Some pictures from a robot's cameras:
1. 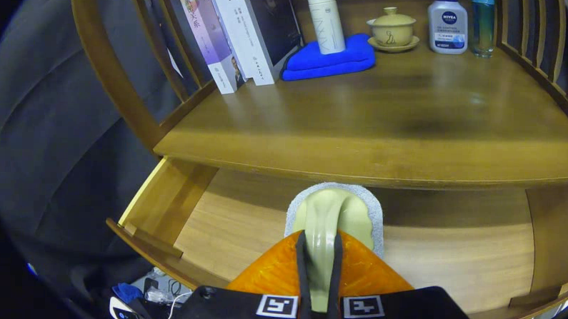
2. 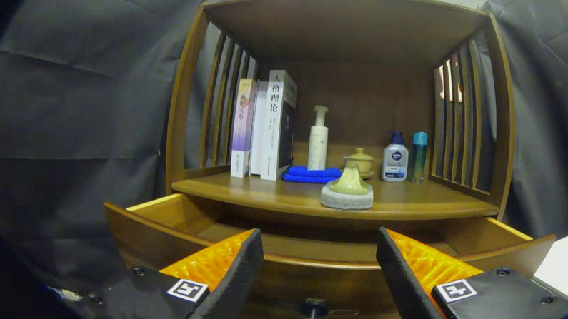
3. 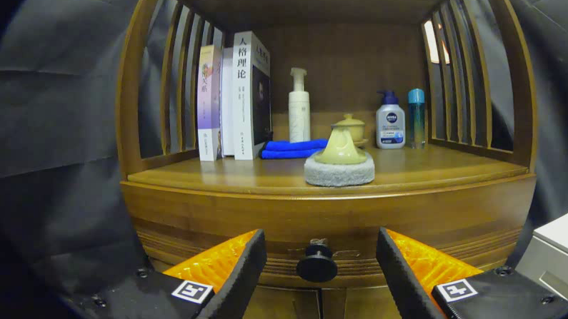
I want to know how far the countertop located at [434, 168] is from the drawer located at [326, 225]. roughly 6.4 in
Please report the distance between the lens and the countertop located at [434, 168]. roughly 10.0 in
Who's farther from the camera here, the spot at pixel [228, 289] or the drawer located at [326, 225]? the drawer located at [326, 225]
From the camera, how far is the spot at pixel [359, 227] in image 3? roughly 8.3 in
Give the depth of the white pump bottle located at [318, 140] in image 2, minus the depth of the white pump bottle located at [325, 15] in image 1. 10.3 in
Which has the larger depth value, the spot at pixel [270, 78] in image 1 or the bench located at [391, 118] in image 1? the spot at pixel [270, 78] in image 1
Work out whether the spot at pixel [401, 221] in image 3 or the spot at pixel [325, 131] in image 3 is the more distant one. the spot at pixel [325, 131] in image 3
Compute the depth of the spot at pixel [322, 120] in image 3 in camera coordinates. roughly 21.8 in
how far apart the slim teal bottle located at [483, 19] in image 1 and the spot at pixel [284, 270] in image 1 roughly 16.3 in
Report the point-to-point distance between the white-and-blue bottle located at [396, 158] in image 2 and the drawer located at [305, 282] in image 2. roughly 17.8 in
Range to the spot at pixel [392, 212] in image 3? roughly 8.0 in
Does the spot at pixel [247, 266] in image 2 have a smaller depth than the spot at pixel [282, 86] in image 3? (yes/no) yes
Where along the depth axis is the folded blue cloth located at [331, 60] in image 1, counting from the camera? roughly 11.7 in
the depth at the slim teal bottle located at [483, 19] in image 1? roughly 7.2 in
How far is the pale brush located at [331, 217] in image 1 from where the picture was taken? roughly 5.5 in
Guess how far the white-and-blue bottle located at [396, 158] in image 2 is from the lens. roughly 20.3 in
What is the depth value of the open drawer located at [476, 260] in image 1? roughly 6.8 in
